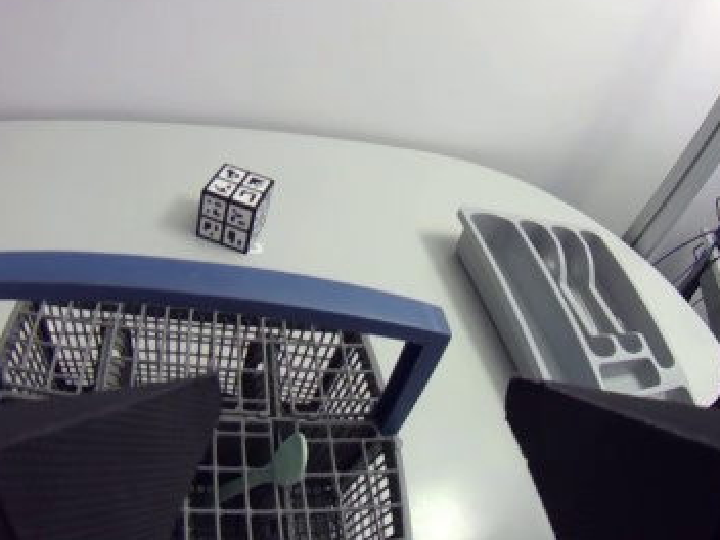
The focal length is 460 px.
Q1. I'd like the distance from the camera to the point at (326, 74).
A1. ~654mm

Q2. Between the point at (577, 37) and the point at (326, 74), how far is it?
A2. ~477mm

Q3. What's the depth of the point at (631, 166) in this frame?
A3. ~1032mm

